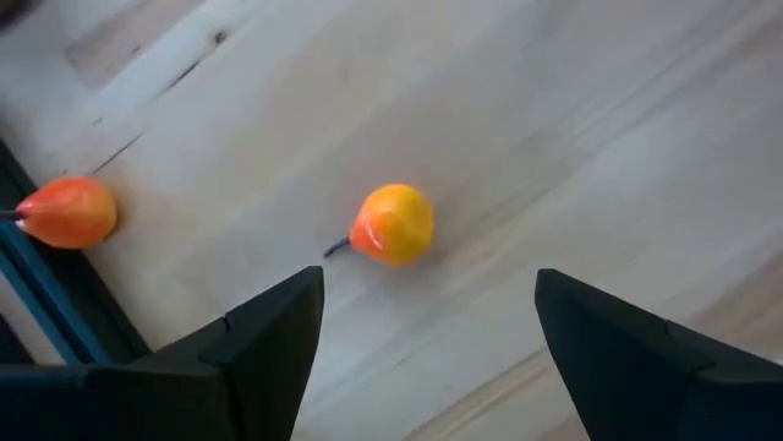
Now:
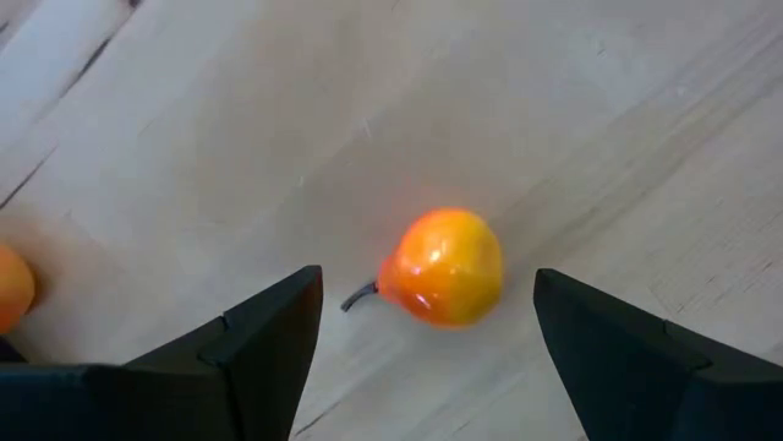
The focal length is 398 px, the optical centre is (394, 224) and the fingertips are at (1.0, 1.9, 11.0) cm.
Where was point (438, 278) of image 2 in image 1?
[387, 230]
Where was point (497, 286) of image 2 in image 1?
[427, 238]
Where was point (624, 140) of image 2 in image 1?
[529, 155]
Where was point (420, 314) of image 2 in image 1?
[374, 254]
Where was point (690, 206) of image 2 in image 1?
[575, 205]
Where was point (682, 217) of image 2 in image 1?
[569, 213]
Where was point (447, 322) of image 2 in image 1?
[391, 261]
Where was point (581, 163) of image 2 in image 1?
[498, 169]
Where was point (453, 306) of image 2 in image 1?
[397, 250]
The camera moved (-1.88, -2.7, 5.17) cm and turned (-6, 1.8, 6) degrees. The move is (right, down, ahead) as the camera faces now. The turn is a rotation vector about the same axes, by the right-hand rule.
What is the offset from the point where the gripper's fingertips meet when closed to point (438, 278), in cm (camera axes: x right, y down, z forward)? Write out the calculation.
In image 1: (387, 230)
Lens distortion: small
Without the rotation = (387, 230) rotated by (6, -1.8, -6) degrees = (373, 190)
Shift in y = 190 − 278 = -88 px
Pixels from centre = 190 − 224 = -34 px
Depth = (focal length × move down − pixels from centre × move ahead) / shift = (398 × (-2.7) − (-34) × 5.17) / (-88) = (-1074.6 − (-175.78)) / (-88) = -898.82 / (-88) = 10.2 cm
Right of the camera = (x − centre x) × depth / focal length = (438 − 394) × 10.2 / 398 = 1.1 cm
Down from the camera = (y − centre y) × depth / focal length = (278 − 224) × 10.2 / 398 = 1.4 cm
From the fingertips = (right, down, depth) − fingertips = (1.1, 1.4, 10.2) − (1.0, 1.9, 11.0) = (0.1, -0.5, -0.8) cm
Would the fingertips close on that exact spot? yes
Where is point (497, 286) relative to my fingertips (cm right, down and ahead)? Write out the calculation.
In image 1: (427, 238)
Lens distortion: small
Without the rotation = (427, 238) rotated by (6, -1.8, -6) degrees = (414, 193)
Shift in y = 193 − 286 = -93 px
Pixels from centre = 193 − 224 = -31 px
Depth = (focal length × move down − pixels from centre × move ahead) / shift = (398 × (-2.7) − (-31) × 5.17) / (-93) = (-1074.6 − (-160.27)) / (-93) = -914.33 / (-93) = 9.8 cm
Right of the camera = (x − centre x) × depth / focal length = (497 − 394) × 9.8 / 398 = 2.5 cm
Down from the camera = (y − centre y) × depth / focal length = (286 − 224) × 9.8 / 398 = 1.5 cm
From the fingertips = (right, down, depth) − fingertips = (2.5, 1.5, 9.8) − (1.0, 1.9, 11.0) = (1.5, -0.4, -1.2) cm
Would the fingertips close on that exact spot? yes
